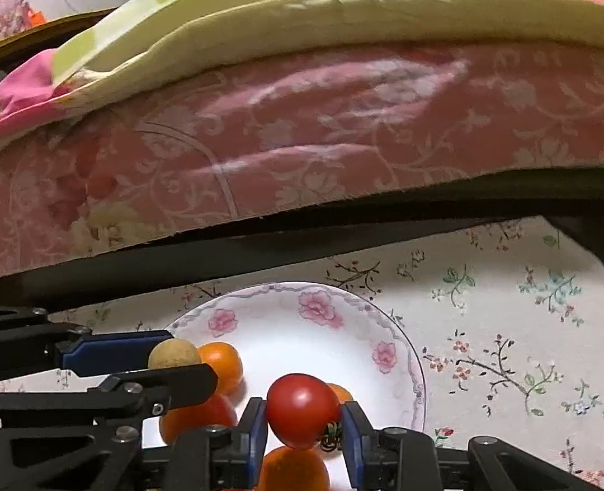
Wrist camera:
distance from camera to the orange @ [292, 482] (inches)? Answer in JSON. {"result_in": 6.3}
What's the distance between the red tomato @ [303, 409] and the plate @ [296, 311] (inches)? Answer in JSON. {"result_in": 5.4}
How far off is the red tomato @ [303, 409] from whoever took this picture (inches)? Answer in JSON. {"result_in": 4.9}
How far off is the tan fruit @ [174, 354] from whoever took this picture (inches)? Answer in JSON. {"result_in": 6.7}
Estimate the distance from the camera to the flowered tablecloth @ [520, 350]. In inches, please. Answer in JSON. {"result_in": 8.7}
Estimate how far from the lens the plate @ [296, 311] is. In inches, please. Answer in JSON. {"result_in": 10.4}
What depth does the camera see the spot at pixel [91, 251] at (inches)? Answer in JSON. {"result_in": 12.8}
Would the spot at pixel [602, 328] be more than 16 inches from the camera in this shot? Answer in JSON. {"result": false}
